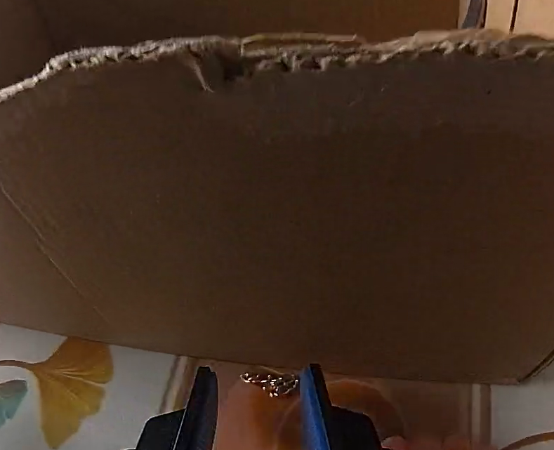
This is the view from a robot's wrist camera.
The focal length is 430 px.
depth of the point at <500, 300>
85 millimetres, roughly.

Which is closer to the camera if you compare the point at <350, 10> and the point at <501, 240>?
It's the point at <501, 240>.

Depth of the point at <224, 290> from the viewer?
Roughly 100 millimetres.

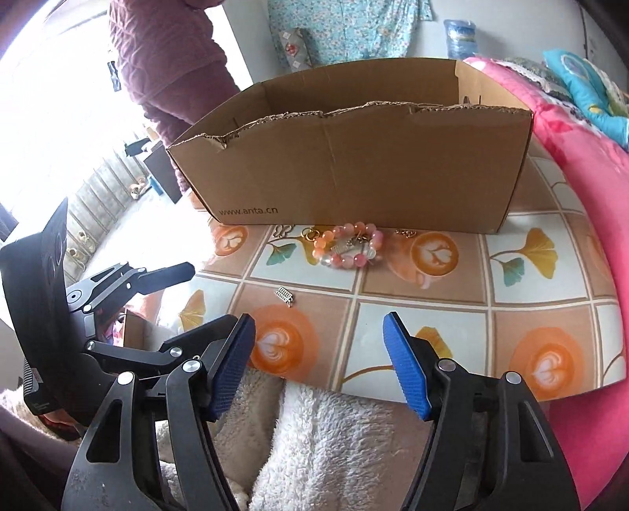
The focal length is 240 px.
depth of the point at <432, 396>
63 millimetres, roughly.

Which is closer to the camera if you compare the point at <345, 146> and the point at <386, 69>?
It's the point at <345, 146>.

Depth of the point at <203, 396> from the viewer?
Roughly 62 millimetres.

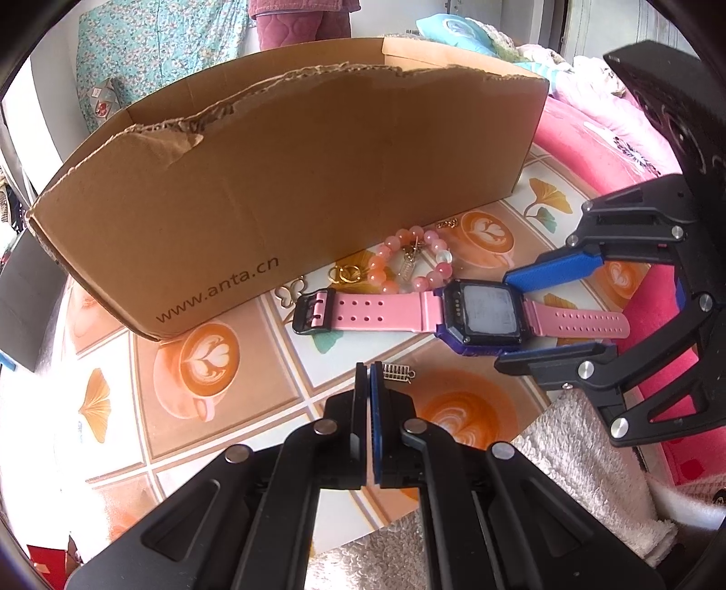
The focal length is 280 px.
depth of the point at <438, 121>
116 millimetres, roughly.

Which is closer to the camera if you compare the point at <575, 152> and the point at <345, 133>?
It's the point at <345, 133>.

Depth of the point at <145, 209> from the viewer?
Roughly 79 millimetres.

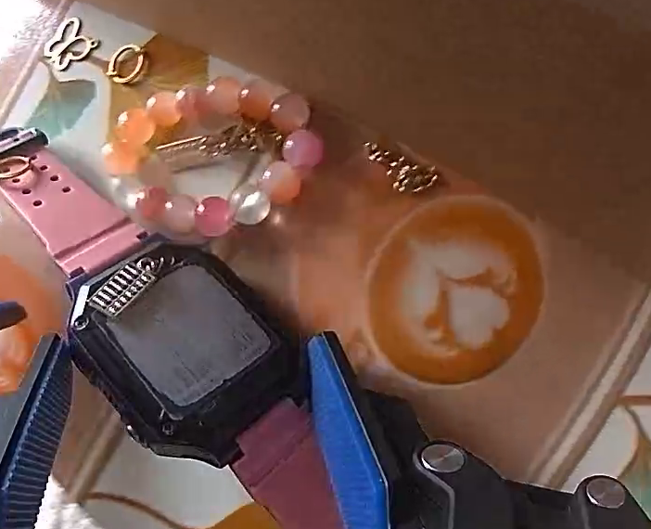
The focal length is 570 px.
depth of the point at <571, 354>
144 millimetres, roughly.

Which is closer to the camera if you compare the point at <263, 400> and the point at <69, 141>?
It's the point at <263, 400>.

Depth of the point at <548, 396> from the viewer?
Roughly 144 millimetres.

